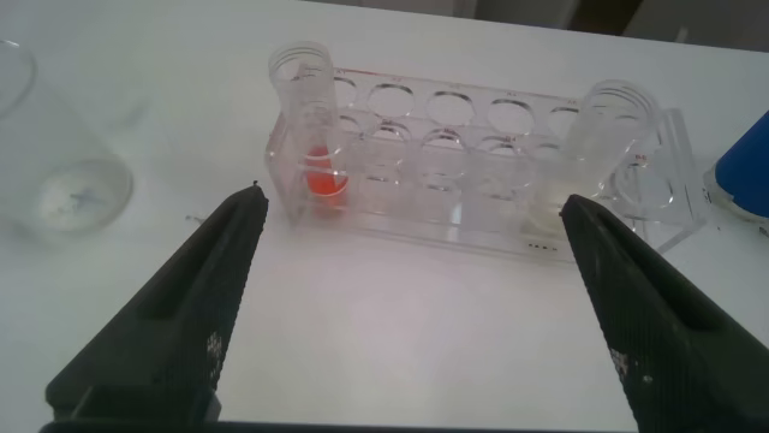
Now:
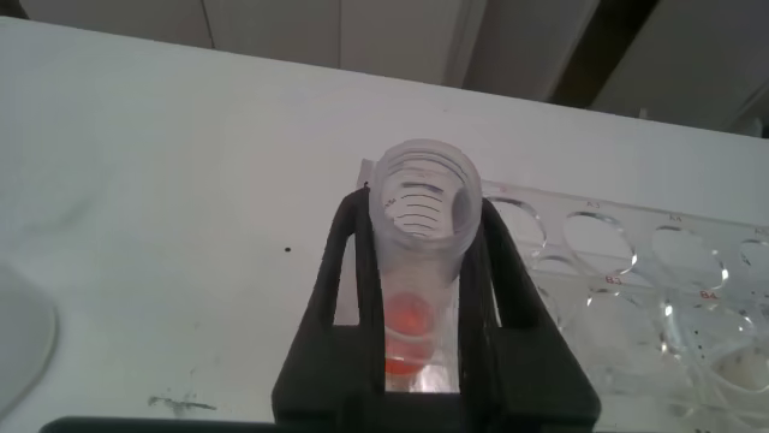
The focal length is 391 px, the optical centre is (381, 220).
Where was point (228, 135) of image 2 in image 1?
[222, 61]
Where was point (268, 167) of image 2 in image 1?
[250, 82]
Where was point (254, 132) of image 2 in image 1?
[240, 58]
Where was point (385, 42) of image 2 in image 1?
out of view
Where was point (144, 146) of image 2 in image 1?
[165, 71]
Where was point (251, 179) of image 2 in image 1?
[238, 91]
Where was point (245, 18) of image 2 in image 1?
out of view
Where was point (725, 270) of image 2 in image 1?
hidden
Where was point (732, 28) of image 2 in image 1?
out of view
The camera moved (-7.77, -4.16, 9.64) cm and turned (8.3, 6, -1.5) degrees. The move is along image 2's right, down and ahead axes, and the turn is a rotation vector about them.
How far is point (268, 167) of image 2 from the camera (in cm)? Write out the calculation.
Same point in image 1: (250, 82)
Lens distortion: small
Without the rotation = (250, 82) rotated by (-8.3, -6, 1.5) degrees = (212, 135)
Parallax in x = 212 - 268 = -56 px
Pixels from centre = 212 - 381 = -169 px
Depth = (focal length × move right - pixels from centre × move ahead) / parallax = (391 × (-7.77) - (-169) × 9.64) / (-56) = (-3038.07 - (-1629.16)) / (-56) = -1408.91 / (-56) = 25.2 cm
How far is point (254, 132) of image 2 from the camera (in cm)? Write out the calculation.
Same point in image 1: (240, 58)
Lens distortion: small
Without the rotation = (240, 58) rotated by (-8.3, -6, 1.5) degrees = (204, 112)
Parallax in x = 204 - 254 = -50 px
Pixels from centre = 204 - 381 = -177 px
Depth = (focal length × move right - pixels from centre × move ahead) / parallax = (391 × (-7.77) - (-177) × 9.64) / (-50) = (-3038.07 - (-1706.28)) / (-50) = -1331.79 / (-50) = 26.6 cm
